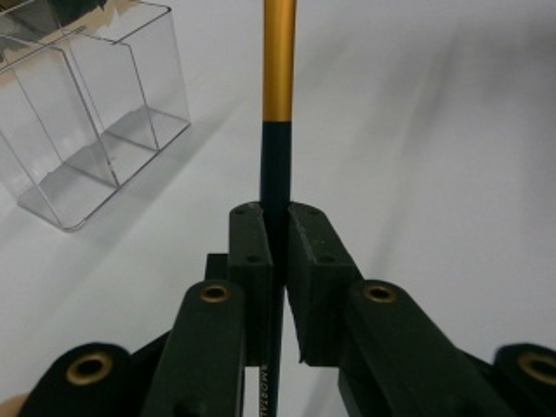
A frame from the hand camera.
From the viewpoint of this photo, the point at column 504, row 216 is 23 centimetres away.
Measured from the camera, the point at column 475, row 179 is 25 centimetres away.
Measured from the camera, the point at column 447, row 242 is 22 centimetres away.
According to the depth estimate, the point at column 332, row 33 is 40 centimetres from the camera.
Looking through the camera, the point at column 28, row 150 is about 18 centimetres away.
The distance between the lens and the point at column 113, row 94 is 21 centimetres.
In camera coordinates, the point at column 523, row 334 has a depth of 18 centimetres.
